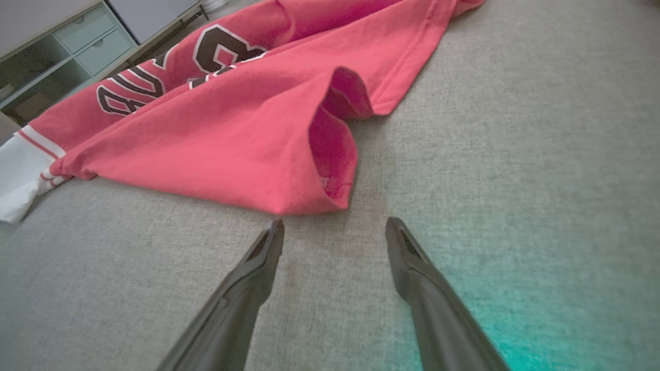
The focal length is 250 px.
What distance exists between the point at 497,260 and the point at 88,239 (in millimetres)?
235

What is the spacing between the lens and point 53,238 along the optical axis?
0.181 meters

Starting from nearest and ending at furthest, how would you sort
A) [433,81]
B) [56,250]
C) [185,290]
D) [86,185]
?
1. [185,290]
2. [433,81]
3. [56,250]
4. [86,185]

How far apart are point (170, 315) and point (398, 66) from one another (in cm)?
19.0

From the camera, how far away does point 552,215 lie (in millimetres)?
92

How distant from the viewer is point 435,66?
16.0cm

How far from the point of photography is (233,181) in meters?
0.137

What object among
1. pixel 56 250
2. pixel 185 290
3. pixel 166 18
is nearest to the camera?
pixel 185 290

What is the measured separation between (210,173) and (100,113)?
0.184 meters

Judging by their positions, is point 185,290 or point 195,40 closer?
point 185,290

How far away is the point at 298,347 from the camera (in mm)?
95

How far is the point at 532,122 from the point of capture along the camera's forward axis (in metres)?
0.116

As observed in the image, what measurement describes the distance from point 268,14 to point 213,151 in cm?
13.3

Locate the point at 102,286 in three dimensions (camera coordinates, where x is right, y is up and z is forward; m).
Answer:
(-0.129, -0.046, 0.140)

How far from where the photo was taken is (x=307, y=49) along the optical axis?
18.8 centimetres

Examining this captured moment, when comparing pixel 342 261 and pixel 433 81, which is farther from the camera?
pixel 433 81

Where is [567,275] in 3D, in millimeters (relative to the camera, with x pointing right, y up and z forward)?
(79, -23, 82)

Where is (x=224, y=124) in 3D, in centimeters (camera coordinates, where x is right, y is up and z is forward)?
(-7.4, 5.7, 17.8)

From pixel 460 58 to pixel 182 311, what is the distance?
211 millimetres

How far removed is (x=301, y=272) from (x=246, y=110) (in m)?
0.124

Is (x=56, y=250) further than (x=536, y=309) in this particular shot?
Yes

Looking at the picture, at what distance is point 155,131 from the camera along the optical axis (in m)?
0.189

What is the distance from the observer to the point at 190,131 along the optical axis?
185mm
